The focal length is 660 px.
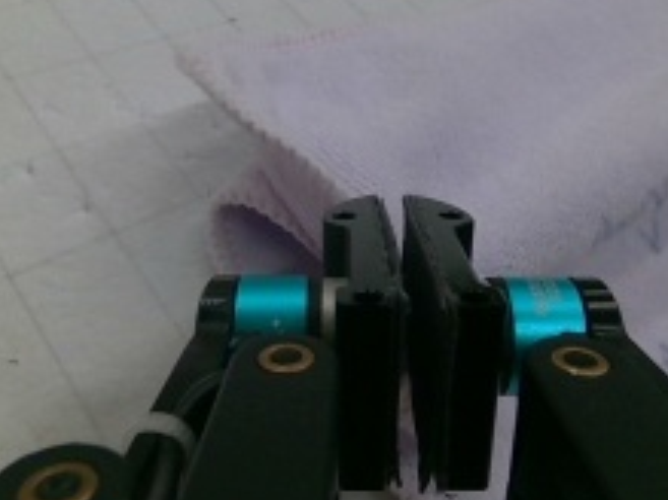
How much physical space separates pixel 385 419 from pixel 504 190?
2.81 inches

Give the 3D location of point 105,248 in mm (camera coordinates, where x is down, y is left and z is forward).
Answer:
(0, 43, 125)

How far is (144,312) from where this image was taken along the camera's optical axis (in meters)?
0.120

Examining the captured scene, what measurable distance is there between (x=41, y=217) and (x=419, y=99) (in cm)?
8.3

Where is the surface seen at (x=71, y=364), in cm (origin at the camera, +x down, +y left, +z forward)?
(1.9, 4.4, 11.1)

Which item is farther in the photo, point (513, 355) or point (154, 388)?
point (154, 388)

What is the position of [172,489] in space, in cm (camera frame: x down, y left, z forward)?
(2.1, 1.4, 6.0)

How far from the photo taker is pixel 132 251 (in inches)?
4.97

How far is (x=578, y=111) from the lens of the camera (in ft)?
0.563

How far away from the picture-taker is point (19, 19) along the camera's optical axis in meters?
0.154

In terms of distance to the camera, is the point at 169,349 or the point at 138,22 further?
the point at 138,22

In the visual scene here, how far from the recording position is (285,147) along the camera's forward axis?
11.3 centimetres

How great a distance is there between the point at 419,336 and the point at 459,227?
0.056 ft

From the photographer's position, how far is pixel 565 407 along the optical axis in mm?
64

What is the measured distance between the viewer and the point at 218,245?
0.398 feet

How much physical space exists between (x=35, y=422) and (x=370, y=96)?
8.9cm

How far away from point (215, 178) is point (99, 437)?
0.195 feet

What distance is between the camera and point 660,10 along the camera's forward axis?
218 millimetres

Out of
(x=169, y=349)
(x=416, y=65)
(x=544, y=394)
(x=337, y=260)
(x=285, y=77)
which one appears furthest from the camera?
(x=416, y=65)

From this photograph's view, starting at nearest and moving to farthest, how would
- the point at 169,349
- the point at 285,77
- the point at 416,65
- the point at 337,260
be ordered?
the point at 337,260 < the point at 169,349 < the point at 285,77 < the point at 416,65

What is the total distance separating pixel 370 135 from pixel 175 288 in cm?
4.7

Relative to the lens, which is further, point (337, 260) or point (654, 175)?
point (654, 175)

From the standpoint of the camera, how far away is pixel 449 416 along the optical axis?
7.9cm
